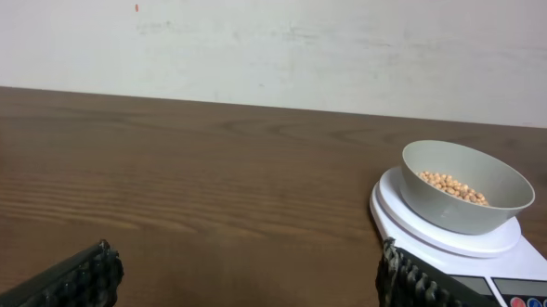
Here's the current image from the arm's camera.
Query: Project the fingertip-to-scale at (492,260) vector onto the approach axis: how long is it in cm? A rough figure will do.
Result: Looking down the gripper's axis, the fingertips are behind the scale by 14cm.
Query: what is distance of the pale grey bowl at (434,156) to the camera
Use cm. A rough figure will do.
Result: The estimated depth of the pale grey bowl from the camera is 36cm.
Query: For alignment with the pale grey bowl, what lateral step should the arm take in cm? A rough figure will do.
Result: Measured sideways from the fingers, the position of the pale grey bowl is 22cm to the right.
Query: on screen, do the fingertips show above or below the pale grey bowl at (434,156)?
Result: In the camera image, the fingertips are below the pale grey bowl at (434,156).
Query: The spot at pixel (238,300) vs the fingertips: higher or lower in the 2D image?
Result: The spot at pixel (238,300) is lower in the 2D image.
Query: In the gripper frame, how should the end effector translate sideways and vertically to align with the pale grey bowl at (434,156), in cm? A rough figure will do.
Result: The sideways and vertical offset from the gripper's axis to the pale grey bowl at (434,156) is 22cm to the right and 8cm down.
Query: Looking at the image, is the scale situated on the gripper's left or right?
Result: Relative to the end effector, the scale falls on the right.
